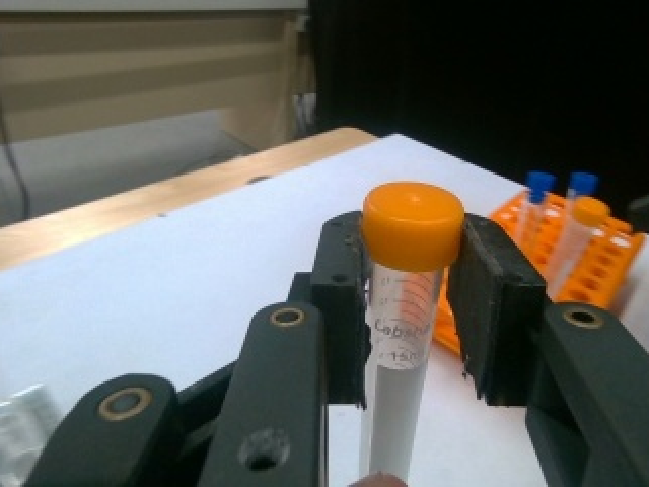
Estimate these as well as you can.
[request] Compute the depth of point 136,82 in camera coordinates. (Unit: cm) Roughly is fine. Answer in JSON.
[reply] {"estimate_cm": 154}
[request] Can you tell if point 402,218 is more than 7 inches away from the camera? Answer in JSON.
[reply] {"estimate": false}
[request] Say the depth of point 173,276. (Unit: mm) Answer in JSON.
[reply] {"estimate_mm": 387}
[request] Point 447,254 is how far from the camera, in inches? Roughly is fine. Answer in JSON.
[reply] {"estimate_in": 4}
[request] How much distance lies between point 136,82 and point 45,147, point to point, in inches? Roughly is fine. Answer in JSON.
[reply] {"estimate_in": 34}
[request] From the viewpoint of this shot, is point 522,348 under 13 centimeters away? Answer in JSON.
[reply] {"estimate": true}
